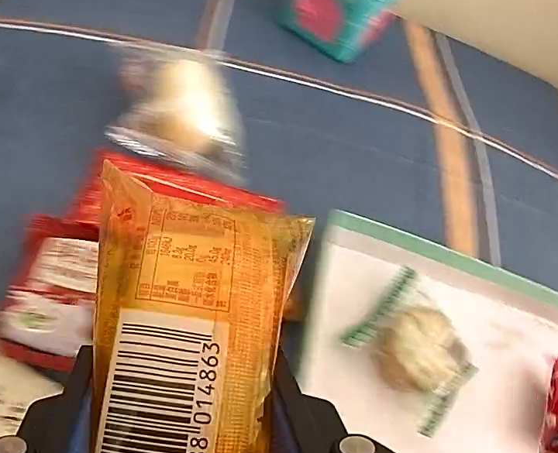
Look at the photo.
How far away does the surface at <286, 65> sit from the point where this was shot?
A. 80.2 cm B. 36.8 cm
B. 36.8 cm
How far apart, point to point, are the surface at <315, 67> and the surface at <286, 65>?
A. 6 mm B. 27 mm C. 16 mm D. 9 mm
B. 27 mm
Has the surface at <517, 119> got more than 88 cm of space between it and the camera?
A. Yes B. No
B. No
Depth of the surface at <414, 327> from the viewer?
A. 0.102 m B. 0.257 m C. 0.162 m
B. 0.257 m
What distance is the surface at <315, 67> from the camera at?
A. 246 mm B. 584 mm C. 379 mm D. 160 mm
C. 379 mm
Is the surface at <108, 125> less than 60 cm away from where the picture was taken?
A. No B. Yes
B. Yes
